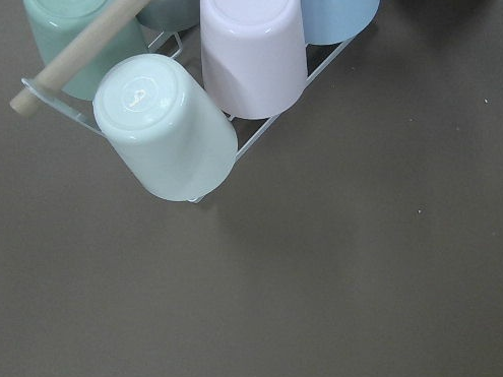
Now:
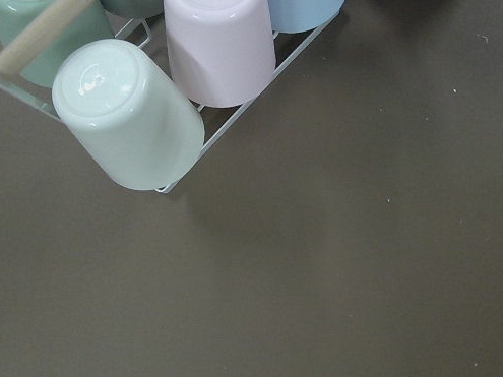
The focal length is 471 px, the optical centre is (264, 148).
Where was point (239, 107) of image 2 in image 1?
[270, 118]
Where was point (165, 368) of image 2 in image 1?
[195, 376]
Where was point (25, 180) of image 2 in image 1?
[60, 188]
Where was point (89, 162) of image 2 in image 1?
[122, 171]
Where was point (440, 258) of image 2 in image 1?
[472, 270]
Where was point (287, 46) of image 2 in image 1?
[316, 57]
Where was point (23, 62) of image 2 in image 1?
[67, 77]
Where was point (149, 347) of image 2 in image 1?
[180, 354]
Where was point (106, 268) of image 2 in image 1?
[138, 276]
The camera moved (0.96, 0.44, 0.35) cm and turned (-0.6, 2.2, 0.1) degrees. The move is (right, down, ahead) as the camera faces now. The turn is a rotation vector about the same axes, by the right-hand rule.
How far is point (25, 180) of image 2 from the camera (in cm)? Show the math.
Match in image 1: (60, 188)
Lens distortion: small
With the camera's turn undone = (60, 188) rotated by (0.6, -2.2, -0.1) degrees = (38, 184)
Shift in x = 38 - 25 = 13 px
Pixels from centre = 38 - 264 = -226 px
Depth = (focal length × move right - pixels from centre × move ahead) / shift = (471 × 0.96 - (-226) × 0.35) / 13 = (452.16 - (-79.1)) / 13 = 531.26 / 13 = 40.9 cm
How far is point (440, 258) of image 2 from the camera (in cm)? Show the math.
Match in image 1: (472, 270)
Lens distortion: small
With the camera's turn undone = (472, 270) rotated by (0.6, -2.2, -0.1) degrees = (450, 263)
Shift in x = 450 - 440 = 10 px
Pixels from centre = 450 - 264 = 186 px
Depth = (focal length × move right - pixels from centre × move ahead) / shift = (471 × 0.96 - 186 × 0.35) / 10 = (452.16 - 65.1) / 10 = 387.06 / 10 = 38.7 cm
